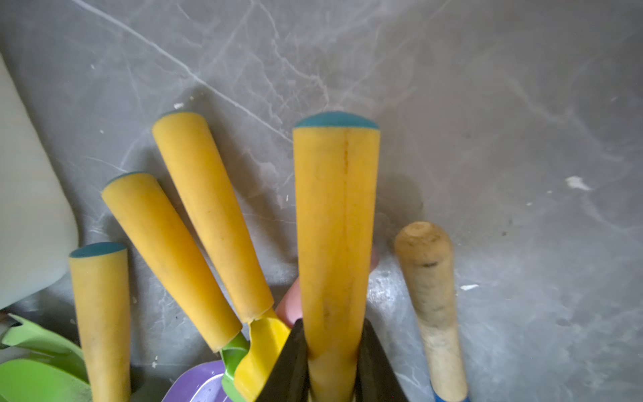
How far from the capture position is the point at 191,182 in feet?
0.369

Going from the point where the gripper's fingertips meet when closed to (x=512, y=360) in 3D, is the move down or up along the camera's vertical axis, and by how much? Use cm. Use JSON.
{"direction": "down", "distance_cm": 3.3}

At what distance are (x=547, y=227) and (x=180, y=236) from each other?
194 millimetres

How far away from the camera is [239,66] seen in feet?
0.406

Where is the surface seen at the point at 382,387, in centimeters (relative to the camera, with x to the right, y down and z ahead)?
(1.5, 4.7, 6.2)

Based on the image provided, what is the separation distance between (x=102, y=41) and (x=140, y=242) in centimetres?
11.2

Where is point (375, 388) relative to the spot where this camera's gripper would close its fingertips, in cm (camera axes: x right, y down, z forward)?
(1.2, -0.3, -3.3)

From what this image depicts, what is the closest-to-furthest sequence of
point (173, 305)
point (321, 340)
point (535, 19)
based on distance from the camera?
point (321, 340)
point (535, 19)
point (173, 305)

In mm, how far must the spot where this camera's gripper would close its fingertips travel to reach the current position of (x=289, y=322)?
31

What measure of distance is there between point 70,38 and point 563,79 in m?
0.264

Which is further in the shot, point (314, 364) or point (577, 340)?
point (577, 340)

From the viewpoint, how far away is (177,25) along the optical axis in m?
0.125

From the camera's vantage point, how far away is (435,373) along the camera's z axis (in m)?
0.119

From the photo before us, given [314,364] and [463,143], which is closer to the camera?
[314,364]

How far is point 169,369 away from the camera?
0.170 metres

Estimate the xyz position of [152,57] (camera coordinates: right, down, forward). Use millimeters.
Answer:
(-101, -78, 130)

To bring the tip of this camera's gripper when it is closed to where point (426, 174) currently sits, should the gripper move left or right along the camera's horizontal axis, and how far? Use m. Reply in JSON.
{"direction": "right", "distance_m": 0.050}

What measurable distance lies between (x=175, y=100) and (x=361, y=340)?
0.499 ft

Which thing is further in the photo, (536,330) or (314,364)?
(536,330)

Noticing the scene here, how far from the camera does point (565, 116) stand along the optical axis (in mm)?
104

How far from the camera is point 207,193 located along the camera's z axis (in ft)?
0.371

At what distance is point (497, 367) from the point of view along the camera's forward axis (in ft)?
0.426

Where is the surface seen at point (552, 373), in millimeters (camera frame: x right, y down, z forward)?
(124, 89, 125)

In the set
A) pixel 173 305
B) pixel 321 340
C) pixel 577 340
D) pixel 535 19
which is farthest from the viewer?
pixel 173 305

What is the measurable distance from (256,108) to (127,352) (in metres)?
0.169

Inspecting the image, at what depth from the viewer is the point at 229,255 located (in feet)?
0.374

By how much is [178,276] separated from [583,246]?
21.0cm
